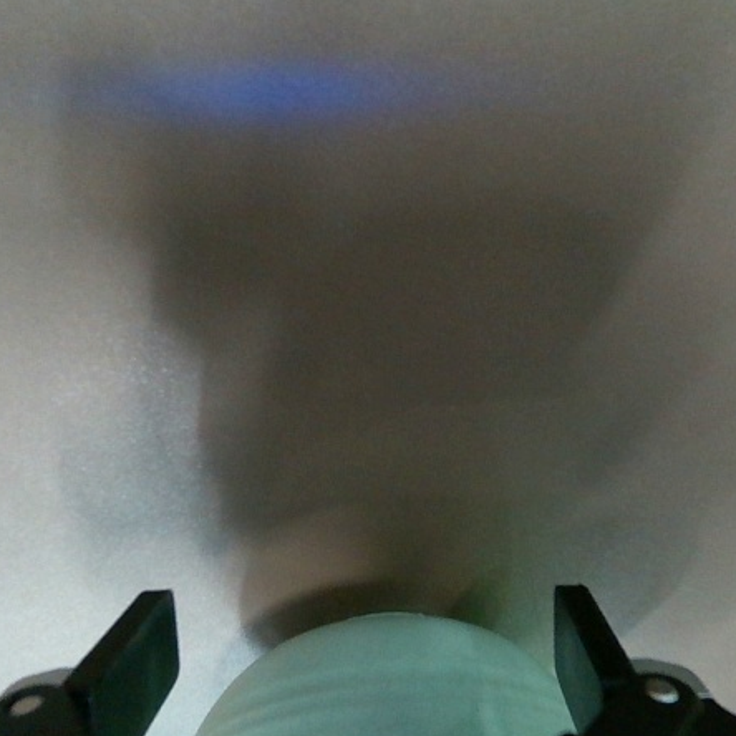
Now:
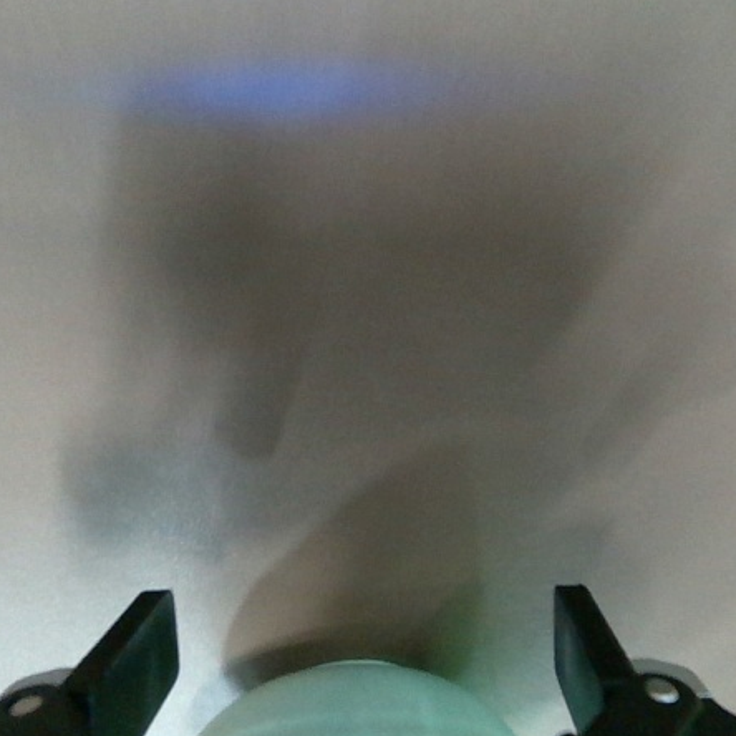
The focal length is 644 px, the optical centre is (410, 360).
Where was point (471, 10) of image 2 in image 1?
out of view
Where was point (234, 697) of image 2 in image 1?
[257, 655]
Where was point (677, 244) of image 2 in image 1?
[715, 32]
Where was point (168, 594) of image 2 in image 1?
on the gripper
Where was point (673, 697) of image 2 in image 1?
on the gripper
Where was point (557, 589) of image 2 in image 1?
on the gripper
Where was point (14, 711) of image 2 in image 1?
on the gripper
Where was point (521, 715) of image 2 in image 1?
hidden
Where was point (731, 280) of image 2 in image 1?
out of view
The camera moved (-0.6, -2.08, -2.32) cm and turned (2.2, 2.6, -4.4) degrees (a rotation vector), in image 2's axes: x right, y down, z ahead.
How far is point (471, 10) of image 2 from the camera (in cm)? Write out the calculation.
Same point in image 1: out of view, so can't triangulate
Estimated depth ≈ 9.9 cm
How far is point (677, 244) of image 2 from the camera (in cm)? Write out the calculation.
Same point in image 1: (715, 32)
Lens distortion: small
With the camera's turn undone = (715, 32) rotated by (-2.2, -2.6, 4.4) degrees = (697, 91)
Parallax in y = 91 − 244 = -153 px
Pixels from centre = 91 − 360 = -269 px
Depth = (focal length × move down − pixels from centre × move ahead) / parallax = (644 × (-2.08) − (-269) × (-2.32)) / (-153) = (-1339.52 − 624.08) / (-153) = -1963.6 / (-153) = 12.8 cm
